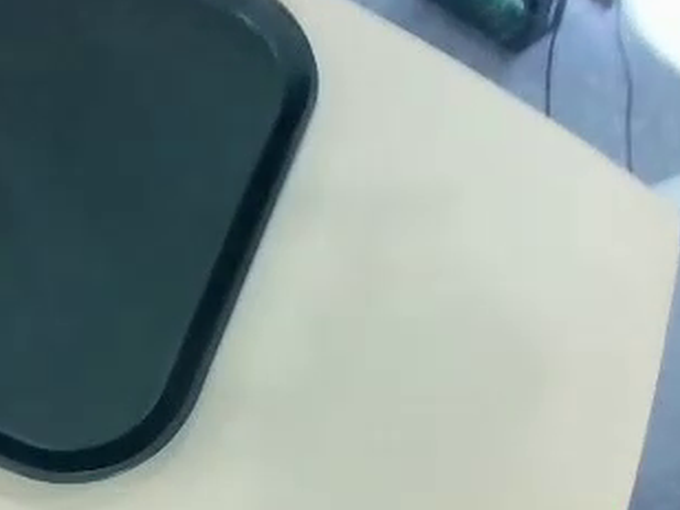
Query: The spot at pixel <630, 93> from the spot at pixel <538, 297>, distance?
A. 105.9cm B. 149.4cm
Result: B.
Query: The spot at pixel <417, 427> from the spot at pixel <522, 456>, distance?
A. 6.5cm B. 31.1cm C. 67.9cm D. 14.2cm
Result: A.
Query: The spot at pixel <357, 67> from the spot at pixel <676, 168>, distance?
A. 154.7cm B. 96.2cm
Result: A.
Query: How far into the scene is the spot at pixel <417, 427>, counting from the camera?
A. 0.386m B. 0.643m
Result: A.
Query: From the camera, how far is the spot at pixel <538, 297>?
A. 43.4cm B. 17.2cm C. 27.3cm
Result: A.
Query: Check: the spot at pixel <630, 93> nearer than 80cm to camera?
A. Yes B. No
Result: B.
